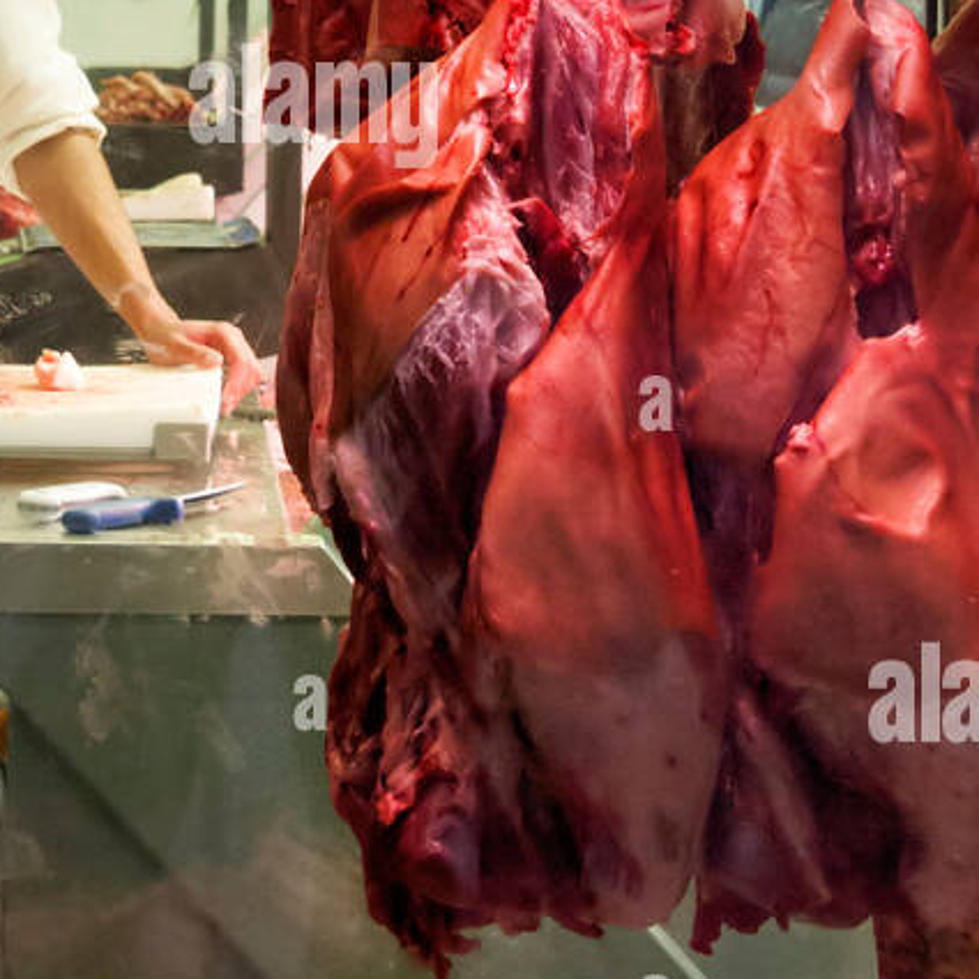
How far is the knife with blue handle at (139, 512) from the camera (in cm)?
291.2
